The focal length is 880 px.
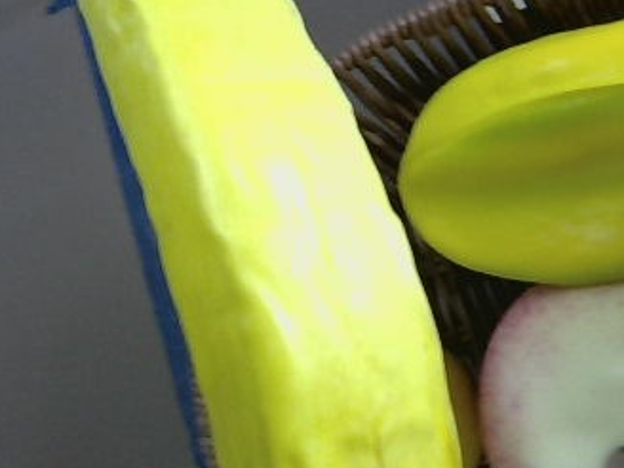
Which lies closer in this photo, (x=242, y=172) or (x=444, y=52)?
(x=242, y=172)

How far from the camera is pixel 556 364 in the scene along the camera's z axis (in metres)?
0.21

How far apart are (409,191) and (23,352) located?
0.779 ft

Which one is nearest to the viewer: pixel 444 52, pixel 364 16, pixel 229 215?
pixel 229 215

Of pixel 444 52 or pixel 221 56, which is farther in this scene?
pixel 444 52

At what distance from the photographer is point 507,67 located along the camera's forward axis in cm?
22.2

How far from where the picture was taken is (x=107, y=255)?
378 mm

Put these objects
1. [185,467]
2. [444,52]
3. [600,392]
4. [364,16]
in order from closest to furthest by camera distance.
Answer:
[600,392] < [444,52] < [364,16] < [185,467]

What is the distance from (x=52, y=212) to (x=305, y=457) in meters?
0.30

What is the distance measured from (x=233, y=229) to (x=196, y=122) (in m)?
0.02

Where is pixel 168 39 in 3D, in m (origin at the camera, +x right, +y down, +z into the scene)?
(-0.021, -0.029, 0.128)

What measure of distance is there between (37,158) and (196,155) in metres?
0.29

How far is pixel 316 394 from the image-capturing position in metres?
0.12

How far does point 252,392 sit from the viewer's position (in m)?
0.12

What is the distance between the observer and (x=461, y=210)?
0.733 feet

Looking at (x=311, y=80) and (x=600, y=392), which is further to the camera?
(x=600, y=392)

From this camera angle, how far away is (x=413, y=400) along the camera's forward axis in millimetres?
122

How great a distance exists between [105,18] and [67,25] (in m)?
0.26

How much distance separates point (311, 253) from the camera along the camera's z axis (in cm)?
12.1

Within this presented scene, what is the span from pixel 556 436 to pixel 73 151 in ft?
0.81

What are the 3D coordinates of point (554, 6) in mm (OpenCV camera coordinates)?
(71, -66, 256)

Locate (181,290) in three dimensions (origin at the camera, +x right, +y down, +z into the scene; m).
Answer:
(-0.019, 0.008, 0.129)

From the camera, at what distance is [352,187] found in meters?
0.13
